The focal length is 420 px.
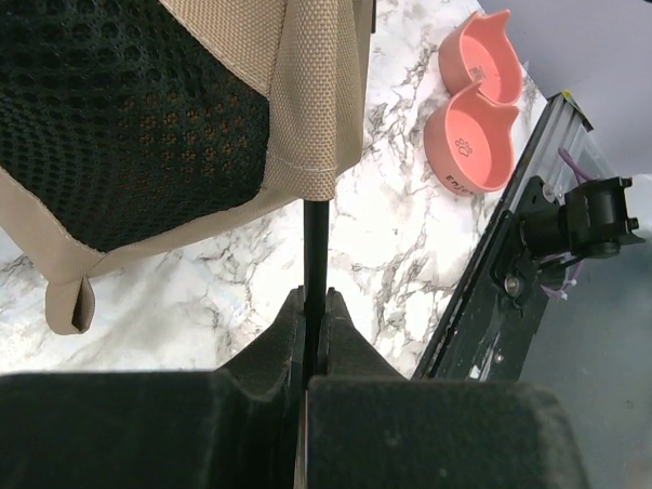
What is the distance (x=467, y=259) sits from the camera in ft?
1.711

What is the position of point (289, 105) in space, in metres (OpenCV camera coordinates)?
(-0.008, -0.029, 0.090)

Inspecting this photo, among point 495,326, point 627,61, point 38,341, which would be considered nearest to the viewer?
point 38,341

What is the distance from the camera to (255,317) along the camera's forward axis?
0.370m

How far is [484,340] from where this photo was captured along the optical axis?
51.0 cm

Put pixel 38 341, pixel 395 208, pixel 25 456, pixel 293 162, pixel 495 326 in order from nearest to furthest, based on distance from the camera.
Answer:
pixel 25 456
pixel 293 162
pixel 38 341
pixel 395 208
pixel 495 326

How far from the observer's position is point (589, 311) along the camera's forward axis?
2.097 ft

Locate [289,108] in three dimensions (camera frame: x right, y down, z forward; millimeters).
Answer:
(-8, -29, 90)

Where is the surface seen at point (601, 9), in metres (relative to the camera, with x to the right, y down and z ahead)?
(0.399, -0.340, 0.599)

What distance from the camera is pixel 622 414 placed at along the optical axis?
637 millimetres

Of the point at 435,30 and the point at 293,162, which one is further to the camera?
the point at 435,30

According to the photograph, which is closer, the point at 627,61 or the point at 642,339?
the point at 627,61

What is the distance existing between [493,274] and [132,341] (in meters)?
0.421

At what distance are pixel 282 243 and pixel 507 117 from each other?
0.353 meters

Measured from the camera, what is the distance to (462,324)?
19.59 inches

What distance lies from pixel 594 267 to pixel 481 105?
342 millimetres

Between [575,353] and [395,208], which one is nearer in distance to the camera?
[395,208]

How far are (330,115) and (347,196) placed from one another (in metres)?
0.358

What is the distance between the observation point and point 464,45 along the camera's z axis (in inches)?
22.73

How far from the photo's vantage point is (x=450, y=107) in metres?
0.532

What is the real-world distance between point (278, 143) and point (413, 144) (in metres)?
0.439

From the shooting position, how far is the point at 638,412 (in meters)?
0.662

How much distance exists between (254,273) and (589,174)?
63.6 cm
